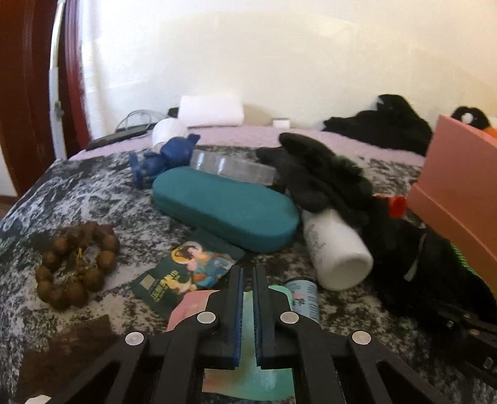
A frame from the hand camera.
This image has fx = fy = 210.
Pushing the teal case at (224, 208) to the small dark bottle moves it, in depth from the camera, closer
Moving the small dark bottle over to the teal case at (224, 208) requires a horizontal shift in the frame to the left.
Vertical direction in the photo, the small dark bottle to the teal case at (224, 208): up.
